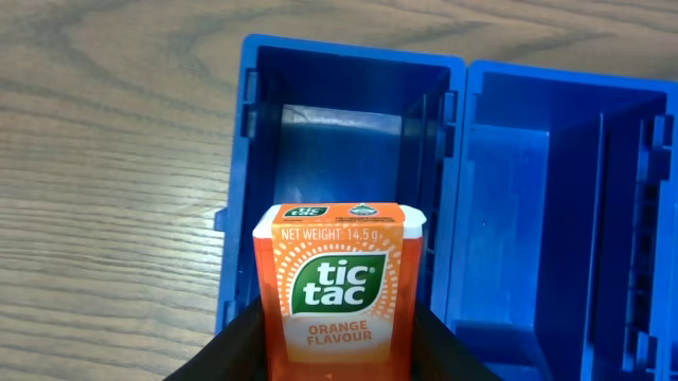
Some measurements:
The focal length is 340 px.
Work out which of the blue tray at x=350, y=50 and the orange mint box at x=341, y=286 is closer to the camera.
The orange mint box

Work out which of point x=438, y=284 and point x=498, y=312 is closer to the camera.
Point x=438, y=284

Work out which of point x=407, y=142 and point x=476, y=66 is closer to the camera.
Point x=476, y=66

